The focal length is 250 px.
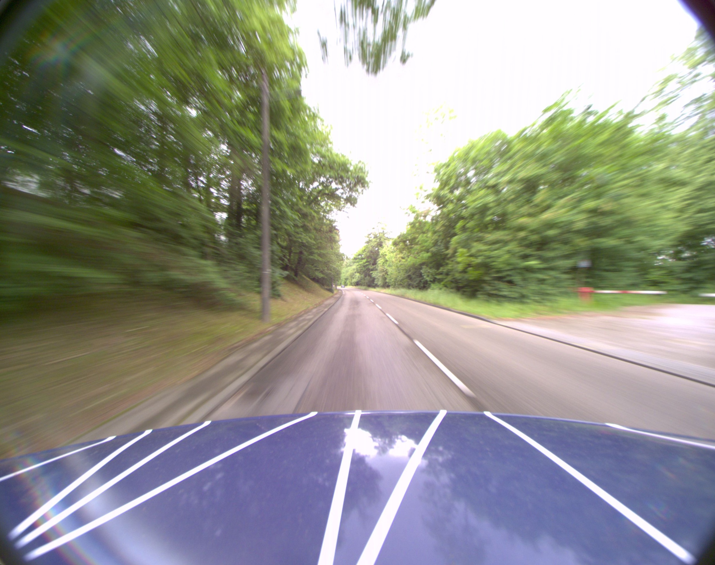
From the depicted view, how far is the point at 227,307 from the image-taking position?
8.93 metres

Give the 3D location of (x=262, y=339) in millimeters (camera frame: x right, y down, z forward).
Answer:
(-2878, 1606, 7513)

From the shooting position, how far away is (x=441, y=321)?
10.7 meters

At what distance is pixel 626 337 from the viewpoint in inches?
259

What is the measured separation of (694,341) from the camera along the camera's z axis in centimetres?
588

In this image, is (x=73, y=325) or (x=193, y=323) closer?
(x=73, y=325)

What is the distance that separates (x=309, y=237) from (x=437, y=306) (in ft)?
34.6

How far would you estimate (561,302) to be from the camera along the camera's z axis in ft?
34.9

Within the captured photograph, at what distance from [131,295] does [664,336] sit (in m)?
13.3

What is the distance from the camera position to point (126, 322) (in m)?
5.33

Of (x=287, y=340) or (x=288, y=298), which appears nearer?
(x=287, y=340)

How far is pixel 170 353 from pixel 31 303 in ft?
7.09

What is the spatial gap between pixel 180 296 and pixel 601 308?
1559 centimetres

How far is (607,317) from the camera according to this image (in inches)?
362

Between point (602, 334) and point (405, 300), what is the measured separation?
16.4 metres

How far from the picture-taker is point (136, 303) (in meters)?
5.99

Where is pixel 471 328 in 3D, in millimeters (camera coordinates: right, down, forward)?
(4049, 1536, 9014)

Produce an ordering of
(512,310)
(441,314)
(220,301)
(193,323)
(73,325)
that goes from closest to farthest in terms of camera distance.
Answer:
(73,325) < (193,323) < (220,301) < (512,310) < (441,314)

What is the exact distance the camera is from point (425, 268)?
73.1 ft

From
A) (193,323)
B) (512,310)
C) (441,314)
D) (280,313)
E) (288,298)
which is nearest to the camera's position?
(193,323)

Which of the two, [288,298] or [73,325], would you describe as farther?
[288,298]

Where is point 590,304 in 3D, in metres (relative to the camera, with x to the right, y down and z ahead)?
(9.30, 0.78, 10.11)

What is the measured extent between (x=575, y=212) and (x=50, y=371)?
16.3 metres
